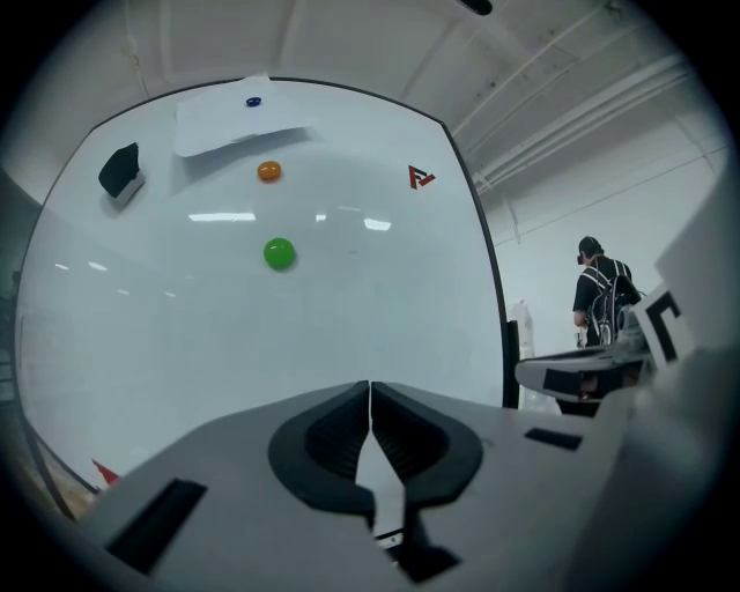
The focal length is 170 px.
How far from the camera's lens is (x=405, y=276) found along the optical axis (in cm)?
21.3

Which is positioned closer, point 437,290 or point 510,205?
point 437,290

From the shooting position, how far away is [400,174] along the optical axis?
251mm

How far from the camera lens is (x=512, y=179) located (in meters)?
1.774

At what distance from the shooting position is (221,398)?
0.124 metres

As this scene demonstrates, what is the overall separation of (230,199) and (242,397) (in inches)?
8.54

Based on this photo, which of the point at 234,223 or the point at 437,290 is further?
the point at 437,290

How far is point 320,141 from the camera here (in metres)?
0.214

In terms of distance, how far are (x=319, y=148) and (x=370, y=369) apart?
0.312 m

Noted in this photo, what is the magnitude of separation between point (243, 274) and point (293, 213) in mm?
88

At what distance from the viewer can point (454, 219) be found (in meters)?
0.270

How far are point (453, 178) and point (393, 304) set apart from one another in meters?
0.312

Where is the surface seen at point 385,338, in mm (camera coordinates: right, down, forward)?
(18, 46, 189)

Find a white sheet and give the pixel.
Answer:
[230,124]

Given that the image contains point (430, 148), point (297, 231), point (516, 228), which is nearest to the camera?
point (297, 231)

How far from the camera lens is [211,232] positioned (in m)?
0.146

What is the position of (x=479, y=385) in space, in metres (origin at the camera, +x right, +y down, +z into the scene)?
(0.167, 0.135, 0.223)

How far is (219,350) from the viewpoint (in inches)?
5.21
